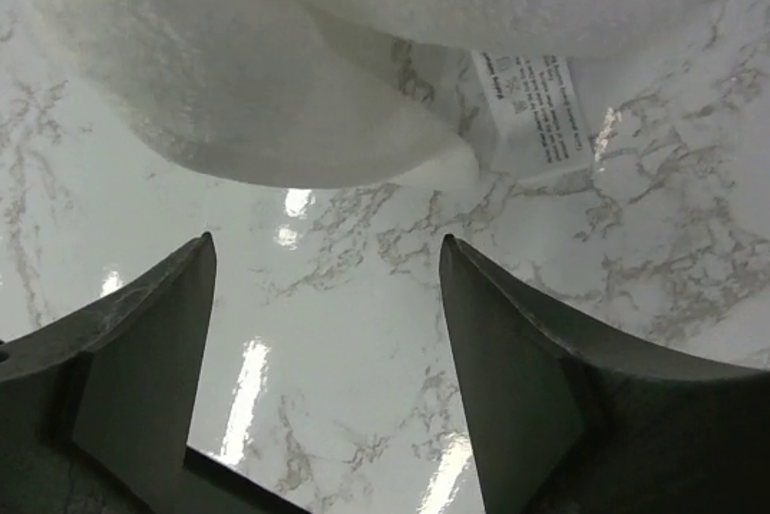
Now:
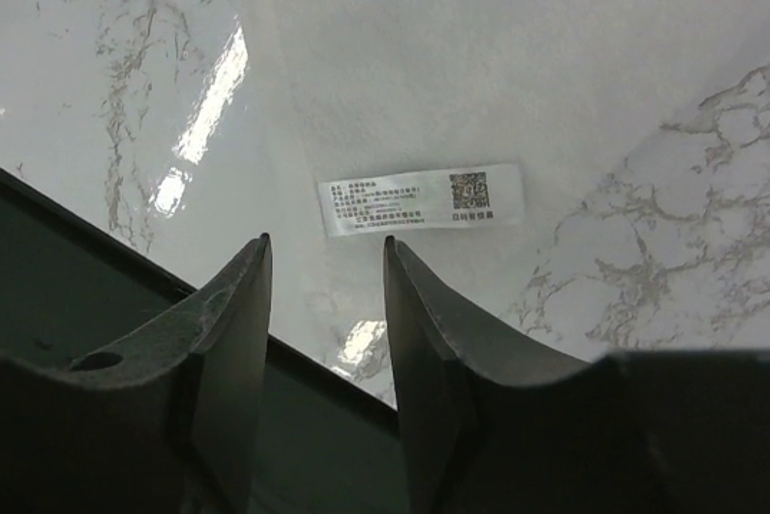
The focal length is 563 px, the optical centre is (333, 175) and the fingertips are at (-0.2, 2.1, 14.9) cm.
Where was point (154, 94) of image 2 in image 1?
[42, 233]
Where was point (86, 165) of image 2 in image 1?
[9, 305]
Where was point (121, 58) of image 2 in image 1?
[9, 205]
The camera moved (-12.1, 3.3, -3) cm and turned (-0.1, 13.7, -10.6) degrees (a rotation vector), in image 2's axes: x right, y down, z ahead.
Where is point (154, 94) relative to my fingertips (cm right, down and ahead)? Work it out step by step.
Match in image 1: (42, 233)
Lens distortion: small
Corrected for the turn = (42, 233) rotated by (0.1, -13.7, 10.6) degrees = (-163, 164)
Shift in x = -163 − 154 = -317 px
Pixels from centre = -163 − 333 = -496 px
Depth = (focal length × move right − pixels from centre × move ahead) ÷ shift = (563 × (-12.1) − (-496) × (-3)) ÷ (-317) = (-6812.3 − 1488) ÷ (-317) = -8300.3 ÷ (-317) = 26.2 cm
Right of the camera = (x − centre x) × depth ÷ focal length = (154 − 333) × 26.2 ÷ 563 = -8.3 cm
Down from the camera = (y − centre y) × depth ÷ focal length = (94 − 175) × 26.2 ÷ 563 = -3.8 cm
Offset = (right, down, depth) − fingertips = (-8.3, -3.8, 26.2) − (-0.2, 2.1, 14.9) = (-8.1, -5.9, 11.3) cm
Would closing now pinch that exact spot? no
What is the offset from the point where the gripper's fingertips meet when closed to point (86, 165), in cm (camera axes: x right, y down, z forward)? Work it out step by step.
Match in image 1: (9, 305)
Lens distortion: small
Corrected for the turn = (9, 305) rotated by (0.1, -13.7, 10.6) degrees = (-227, 242)
Shift in x = -227 − 86 = -313 px
Pixels from centre = -227 − 333 = -560 px
Depth = (focal length × move right − pixels from centre × move ahead) ÷ shift = (563 × (-12.1) − (-560) × (-3)) ÷ (-313) = (-6812.3 − 1680) ÷ (-313) = -8492.3 ÷ (-313) = 27.1 cm
Right of the camera = (x − centre x) × depth ÷ focal length = (86 − 333) × 27.1 ÷ 563 = -11.9 cm
Down from the camera = (y − centre y) × depth ÷ focal length = (165 − 175) × 27.1 ÷ 563 = -0.5 cm
Offset = (right, down, depth) − fingertips = (-11.9, -0.5, 27.1) − (-0.2, 2.1, 14.9) = (-11.7, -2.6, 12.2) cm
Would closing now pinch that exact spot? no
